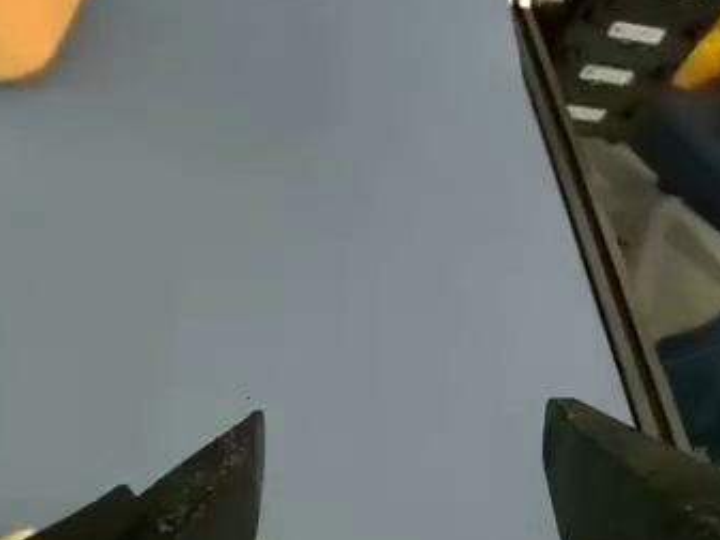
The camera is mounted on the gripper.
Does the spot at pixel (11, 481) sit beyond the 0.1 m mark from the camera? Reply YES or NO.
=> YES
Range to the spot at pixel (347, 84)?
=> Approximately 0.35 m.
What's the depth to the spot at pixel (321, 481)?
=> Roughly 0.24 m from the viewpoint.
Depth estimate for the spot at pixel (317, 472), please.
=> Its depth is about 0.24 m.
Check: the spot at pixel (381, 462) nearer than 0.5 m to camera? Reply YES or NO.
=> YES
Is the spot at pixel (560, 252) further away from the camera than the spot at pixel (201, 250)? Reply YES or NO.
=> YES
